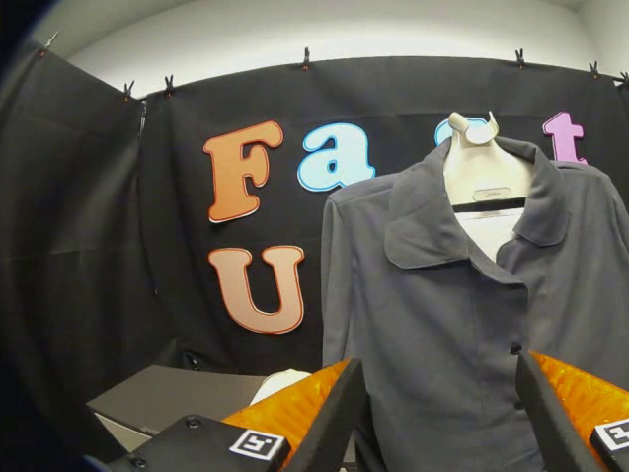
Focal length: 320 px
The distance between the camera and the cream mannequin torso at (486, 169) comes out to 0.358 meters.
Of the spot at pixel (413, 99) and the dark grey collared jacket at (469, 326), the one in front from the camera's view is the dark grey collared jacket at (469, 326).
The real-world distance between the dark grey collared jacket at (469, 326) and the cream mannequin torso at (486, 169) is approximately 0.232 meters.
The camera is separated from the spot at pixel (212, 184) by 1.065 meters.
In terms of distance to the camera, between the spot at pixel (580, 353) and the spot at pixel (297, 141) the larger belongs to the spot at pixel (297, 141).
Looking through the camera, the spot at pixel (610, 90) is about 0.798 meters away.
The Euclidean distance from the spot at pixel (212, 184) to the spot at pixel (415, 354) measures 0.941 meters.
